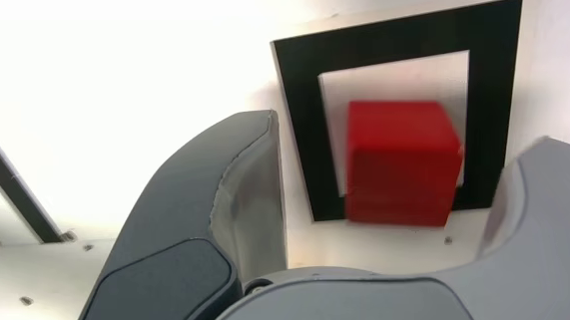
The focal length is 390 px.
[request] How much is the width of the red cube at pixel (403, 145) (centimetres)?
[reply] My estimate is 4.1 cm.
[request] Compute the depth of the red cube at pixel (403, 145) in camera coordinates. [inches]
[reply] Depth: 5.7 in.
